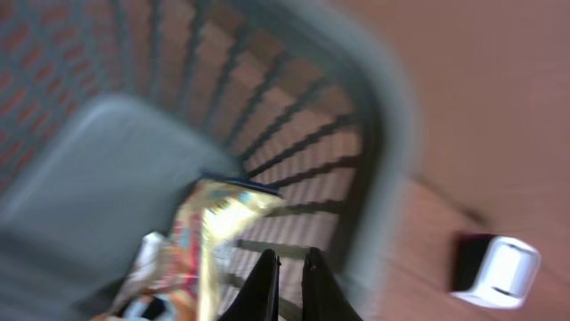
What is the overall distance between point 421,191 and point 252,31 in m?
0.484

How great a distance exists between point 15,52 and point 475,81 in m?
0.451

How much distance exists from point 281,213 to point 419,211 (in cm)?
38.9

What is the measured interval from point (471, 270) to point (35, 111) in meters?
0.651

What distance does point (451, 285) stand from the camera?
0.524 m

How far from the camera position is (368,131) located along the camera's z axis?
0.198 meters

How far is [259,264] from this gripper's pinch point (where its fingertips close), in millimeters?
15

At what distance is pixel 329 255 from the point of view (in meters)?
0.171

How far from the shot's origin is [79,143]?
336 mm

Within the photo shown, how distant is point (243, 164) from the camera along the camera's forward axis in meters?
0.399

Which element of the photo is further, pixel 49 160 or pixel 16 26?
pixel 49 160

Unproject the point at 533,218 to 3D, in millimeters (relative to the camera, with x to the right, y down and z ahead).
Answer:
(439, 101, 509)

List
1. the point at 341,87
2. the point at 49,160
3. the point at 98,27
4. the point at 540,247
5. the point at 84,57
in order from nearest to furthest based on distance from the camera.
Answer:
the point at 341,87, the point at 98,27, the point at 84,57, the point at 49,160, the point at 540,247

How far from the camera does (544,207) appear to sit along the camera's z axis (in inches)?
18.48

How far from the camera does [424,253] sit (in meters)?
0.533

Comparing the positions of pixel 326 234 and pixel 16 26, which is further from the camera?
pixel 16 26

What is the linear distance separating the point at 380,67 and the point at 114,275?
0.341 meters

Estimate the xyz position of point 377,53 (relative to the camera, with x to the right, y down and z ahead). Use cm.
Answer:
(6.2, -7.4, 19.8)

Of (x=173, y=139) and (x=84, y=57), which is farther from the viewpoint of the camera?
(x=173, y=139)

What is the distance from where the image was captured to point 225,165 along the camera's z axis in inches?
15.65

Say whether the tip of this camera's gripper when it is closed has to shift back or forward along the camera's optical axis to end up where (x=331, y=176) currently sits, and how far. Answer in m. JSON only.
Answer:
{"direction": "forward", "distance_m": 0.123}

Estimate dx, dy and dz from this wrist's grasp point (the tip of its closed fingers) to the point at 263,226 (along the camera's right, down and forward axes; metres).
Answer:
(-0.022, 0.031, 0.193)

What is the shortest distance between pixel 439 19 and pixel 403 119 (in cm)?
18.5

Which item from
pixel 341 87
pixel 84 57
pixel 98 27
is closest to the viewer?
pixel 341 87

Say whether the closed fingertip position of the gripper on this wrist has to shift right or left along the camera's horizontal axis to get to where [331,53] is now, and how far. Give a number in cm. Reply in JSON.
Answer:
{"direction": "right", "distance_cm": 3.3}

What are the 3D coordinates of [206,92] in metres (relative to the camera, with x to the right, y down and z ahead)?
(-0.084, -0.073, 0.304)

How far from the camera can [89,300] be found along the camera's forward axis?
1.000ft
